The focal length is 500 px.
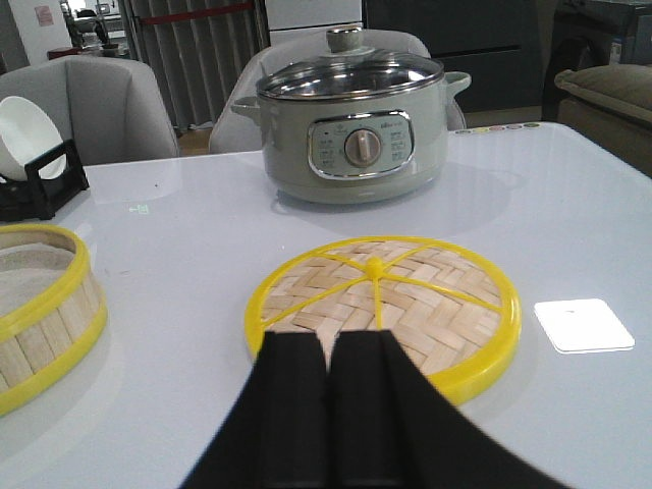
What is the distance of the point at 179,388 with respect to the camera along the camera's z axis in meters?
0.369

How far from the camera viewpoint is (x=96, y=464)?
31.7 centimetres

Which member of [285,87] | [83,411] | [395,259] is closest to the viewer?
[83,411]

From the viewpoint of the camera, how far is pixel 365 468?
0.249 feet

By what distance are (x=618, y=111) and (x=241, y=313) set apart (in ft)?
4.210

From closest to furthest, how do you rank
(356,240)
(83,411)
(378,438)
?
(378,438)
(83,411)
(356,240)

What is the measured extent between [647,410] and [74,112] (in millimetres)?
1069

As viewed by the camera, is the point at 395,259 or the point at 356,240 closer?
the point at 395,259

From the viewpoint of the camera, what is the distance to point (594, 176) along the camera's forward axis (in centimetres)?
63.5

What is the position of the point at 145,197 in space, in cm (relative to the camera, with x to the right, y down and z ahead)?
(-25.8, -5.2, 73.2)

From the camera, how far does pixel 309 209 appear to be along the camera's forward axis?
635mm

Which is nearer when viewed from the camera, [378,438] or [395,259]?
[378,438]

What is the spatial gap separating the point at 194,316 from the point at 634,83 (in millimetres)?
1352

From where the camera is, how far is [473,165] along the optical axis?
0.712 metres

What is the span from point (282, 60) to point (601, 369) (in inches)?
33.19

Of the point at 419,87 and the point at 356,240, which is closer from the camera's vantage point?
the point at 356,240

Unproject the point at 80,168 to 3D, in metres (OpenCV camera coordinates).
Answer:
(-0.368, -0.098, 0.769)

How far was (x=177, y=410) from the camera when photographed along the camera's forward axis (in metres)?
0.350

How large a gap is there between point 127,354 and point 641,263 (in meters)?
0.452

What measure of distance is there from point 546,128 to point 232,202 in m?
0.525

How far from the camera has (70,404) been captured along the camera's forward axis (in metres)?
0.366

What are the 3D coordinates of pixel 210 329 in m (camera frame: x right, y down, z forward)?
(-0.096, 0.083, 0.429)

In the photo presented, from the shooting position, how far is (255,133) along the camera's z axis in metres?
0.983
